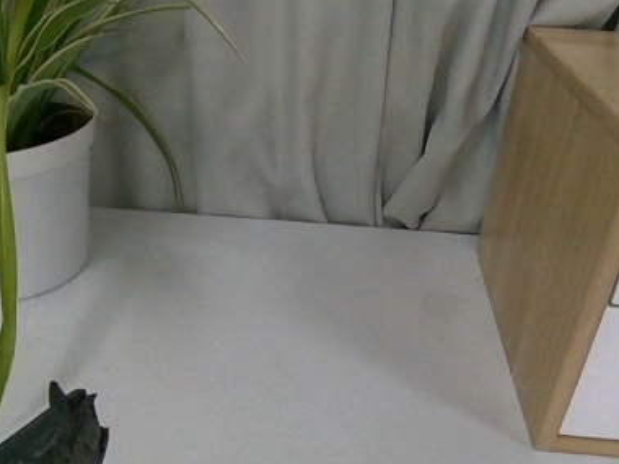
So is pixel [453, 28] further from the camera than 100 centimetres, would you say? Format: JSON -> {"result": false}
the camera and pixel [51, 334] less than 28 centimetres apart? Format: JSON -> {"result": false}
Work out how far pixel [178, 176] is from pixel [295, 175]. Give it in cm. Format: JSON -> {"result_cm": 11.7}
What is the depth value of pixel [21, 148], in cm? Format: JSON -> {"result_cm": 47.2}
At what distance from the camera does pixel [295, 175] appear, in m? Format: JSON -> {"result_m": 0.628}
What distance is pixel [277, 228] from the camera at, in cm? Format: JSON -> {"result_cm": 65.1}
